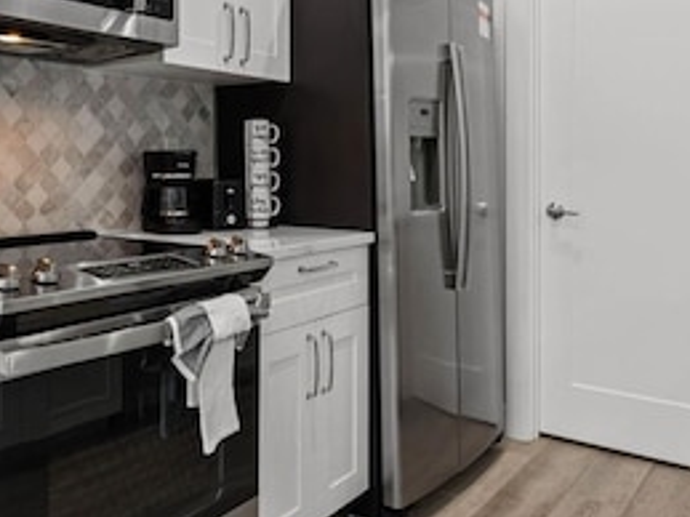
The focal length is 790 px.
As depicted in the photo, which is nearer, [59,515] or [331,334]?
[59,515]

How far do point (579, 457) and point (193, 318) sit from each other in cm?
229

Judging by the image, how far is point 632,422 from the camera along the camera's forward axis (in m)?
3.56

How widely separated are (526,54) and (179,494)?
248 centimetres

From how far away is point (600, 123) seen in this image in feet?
11.4

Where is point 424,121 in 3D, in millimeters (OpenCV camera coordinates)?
(264, -489, 2840)

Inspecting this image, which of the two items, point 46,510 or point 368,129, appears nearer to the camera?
point 46,510

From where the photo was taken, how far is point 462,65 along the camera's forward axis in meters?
3.04

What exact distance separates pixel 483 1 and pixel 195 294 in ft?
6.76

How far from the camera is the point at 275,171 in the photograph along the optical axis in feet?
9.26

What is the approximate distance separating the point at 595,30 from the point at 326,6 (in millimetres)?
1344

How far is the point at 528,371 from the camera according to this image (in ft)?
12.1

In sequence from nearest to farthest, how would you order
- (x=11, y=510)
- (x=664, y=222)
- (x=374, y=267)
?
(x=11, y=510), (x=374, y=267), (x=664, y=222)

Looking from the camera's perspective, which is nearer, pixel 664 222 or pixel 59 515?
pixel 59 515

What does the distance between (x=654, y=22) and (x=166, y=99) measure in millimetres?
1983

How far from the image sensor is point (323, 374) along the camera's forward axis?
2477mm

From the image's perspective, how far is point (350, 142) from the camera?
268 centimetres

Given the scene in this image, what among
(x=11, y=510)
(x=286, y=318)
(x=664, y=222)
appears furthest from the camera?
(x=664, y=222)

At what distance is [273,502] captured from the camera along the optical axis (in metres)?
2.27

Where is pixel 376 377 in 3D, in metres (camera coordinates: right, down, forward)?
(0.09, 0.38, 2.74)

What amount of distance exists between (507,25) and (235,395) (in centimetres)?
228

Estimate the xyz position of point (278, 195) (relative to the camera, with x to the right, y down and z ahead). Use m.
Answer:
(-0.25, -0.23, 2.85)

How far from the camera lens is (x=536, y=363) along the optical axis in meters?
3.71
